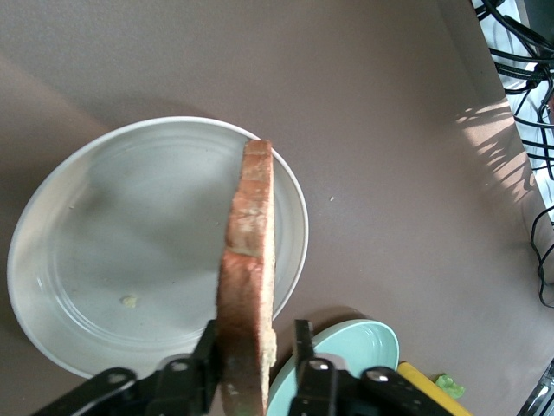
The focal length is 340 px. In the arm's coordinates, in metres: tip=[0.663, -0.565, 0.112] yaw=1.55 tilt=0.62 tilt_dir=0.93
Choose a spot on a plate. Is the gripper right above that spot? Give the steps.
Plate: at (105, 225)
Spot straight below the gripper: (258, 338)
Gap right in the picture ≈ -0.053 m
Gap up in the picture ≈ 0.028 m
Picture right, in the arm's axes = (cos(yaw), sin(yaw)) = (cos(1.55), sin(1.55)) = (0.021, 1.000)
Picture up, in the arm's axes = (-sin(yaw), cos(yaw)) = (-1.000, 0.021)
Move = gap right × picture right + gap up × picture up = -0.053 × (0.021, 1.000) + 0.028 × (-1.000, 0.021) = (-0.029, -0.052) m
Goal = tip + move = (0.663, -0.565) + (-0.029, -0.052) = (0.634, -0.617) m
Distance to move = √((-0.029)² + (-0.052)²) = 0.060 m
Lined up (within 0.02 m)? 0.060 ≥ 0.02, so no
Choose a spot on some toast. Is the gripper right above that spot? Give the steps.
Toast: at (247, 261)
Spot straight below the gripper: (258, 338)
Gap right in the picture ≈ -0.011 m
Gap up in the picture ≈ 0.060 m
Picture right, in the arm's axes = (cos(yaw), sin(yaw)) = (cos(1.55), sin(1.55)) = (0.021, 1.000)
Picture up, in the arm's axes = (-sin(yaw), cos(yaw)) = (-1.000, 0.021)
Move = gap right × picture right + gap up × picture up = -0.011 × (0.021, 1.000) + 0.060 × (-1.000, 0.021) = (-0.060, -0.010) m
Goal = tip + move = (0.663, -0.565) + (-0.060, -0.010) = (0.603, -0.575) m
Distance to move = √((-0.060)² + (-0.010)²) = 0.061 m
Lined up (within 0.02 m)? 0.061 ≥ 0.02, so no
